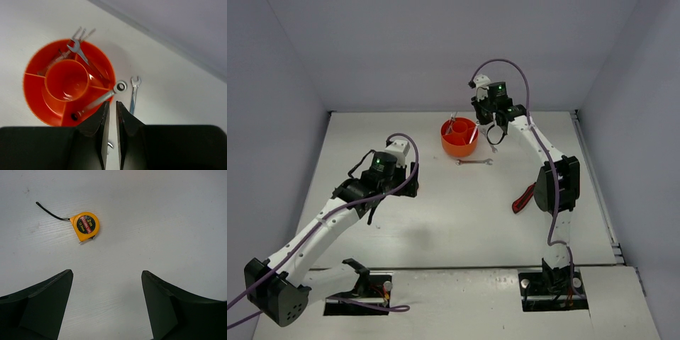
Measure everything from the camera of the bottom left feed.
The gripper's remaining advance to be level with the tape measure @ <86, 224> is 15.9 centimetres.
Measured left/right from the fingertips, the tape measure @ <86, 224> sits 5.1 centimetres left.
